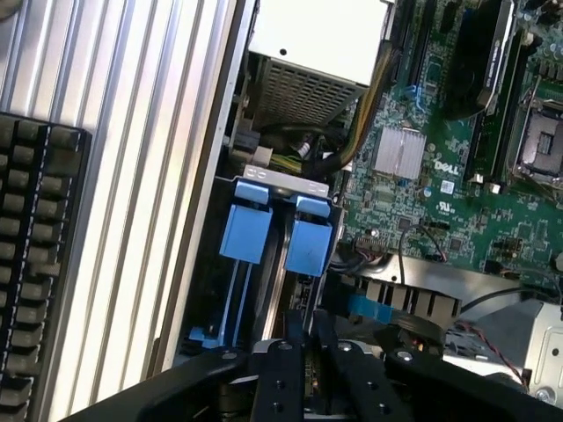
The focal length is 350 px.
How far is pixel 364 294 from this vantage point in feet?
0.827

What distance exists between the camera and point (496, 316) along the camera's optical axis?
30.2 cm

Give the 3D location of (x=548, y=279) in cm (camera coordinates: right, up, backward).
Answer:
(28.0, -6.7, -35.8)

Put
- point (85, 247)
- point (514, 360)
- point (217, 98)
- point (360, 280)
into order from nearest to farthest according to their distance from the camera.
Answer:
point (217, 98) → point (360, 280) → point (514, 360) → point (85, 247)

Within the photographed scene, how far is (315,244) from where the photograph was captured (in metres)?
0.180

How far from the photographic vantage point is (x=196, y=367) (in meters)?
0.095

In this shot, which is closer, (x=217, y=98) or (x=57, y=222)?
(x=217, y=98)

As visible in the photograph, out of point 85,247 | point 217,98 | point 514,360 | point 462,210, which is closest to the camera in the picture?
point 217,98

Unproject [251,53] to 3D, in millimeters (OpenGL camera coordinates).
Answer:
(-14, 78, -166)

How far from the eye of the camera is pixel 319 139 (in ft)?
1.041

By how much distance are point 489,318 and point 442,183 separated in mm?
131

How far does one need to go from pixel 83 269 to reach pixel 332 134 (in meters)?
0.254

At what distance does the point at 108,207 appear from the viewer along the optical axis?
1.042ft

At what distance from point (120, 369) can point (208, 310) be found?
177mm

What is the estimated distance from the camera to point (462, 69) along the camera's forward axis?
0.301 meters

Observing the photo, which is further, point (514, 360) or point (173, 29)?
point (173, 29)

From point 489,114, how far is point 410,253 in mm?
152

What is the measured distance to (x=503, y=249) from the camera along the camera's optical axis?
349 millimetres

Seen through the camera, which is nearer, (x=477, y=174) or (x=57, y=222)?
(x=57, y=222)

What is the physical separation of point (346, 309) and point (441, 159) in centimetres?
18.7

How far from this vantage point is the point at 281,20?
0.164m

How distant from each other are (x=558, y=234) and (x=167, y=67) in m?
0.430

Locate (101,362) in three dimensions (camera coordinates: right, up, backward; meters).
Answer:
(-0.169, -0.139, -0.323)
